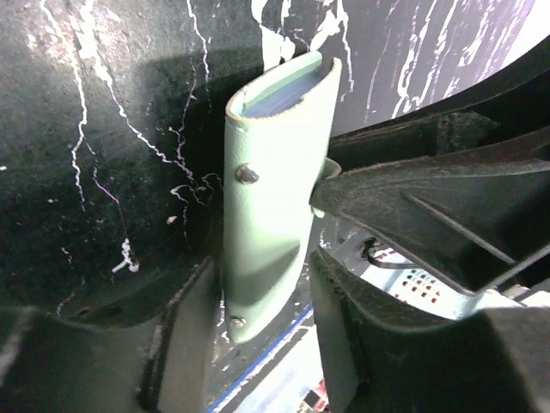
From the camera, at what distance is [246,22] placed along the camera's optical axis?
10.1 cm

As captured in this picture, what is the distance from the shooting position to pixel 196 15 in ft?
0.29

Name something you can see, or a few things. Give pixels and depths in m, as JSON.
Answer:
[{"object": "folded pale green card holder", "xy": [266, 206], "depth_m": 0.110}]

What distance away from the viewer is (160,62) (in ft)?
0.28

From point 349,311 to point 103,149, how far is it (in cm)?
7.4

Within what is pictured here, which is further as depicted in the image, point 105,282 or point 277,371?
point 277,371

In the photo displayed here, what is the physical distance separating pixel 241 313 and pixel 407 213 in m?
0.08

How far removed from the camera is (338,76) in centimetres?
12.1

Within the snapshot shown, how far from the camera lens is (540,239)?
4.61 inches

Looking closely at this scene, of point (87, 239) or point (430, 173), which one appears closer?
point (87, 239)

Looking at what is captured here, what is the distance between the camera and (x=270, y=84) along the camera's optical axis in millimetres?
112

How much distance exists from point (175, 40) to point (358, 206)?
0.291 feet

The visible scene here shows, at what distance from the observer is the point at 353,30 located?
0.15m

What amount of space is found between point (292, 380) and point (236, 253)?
1.387 feet

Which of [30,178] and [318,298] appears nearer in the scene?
[30,178]

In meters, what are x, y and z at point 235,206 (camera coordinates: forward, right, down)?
(0.109, -0.011, -0.001)

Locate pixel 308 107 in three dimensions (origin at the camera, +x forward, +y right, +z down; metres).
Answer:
(0.101, 0.012, -0.031)

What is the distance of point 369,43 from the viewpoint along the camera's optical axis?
0.16m
